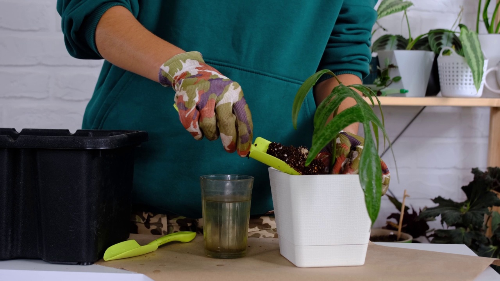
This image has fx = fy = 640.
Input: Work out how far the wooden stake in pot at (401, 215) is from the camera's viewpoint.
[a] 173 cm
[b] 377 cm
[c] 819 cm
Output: [a] 173 cm
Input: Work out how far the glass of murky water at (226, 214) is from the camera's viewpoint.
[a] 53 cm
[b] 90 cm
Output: [b] 90 cm
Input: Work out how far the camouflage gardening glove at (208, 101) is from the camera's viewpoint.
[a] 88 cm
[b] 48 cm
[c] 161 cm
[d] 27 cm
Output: [a] 88 cm
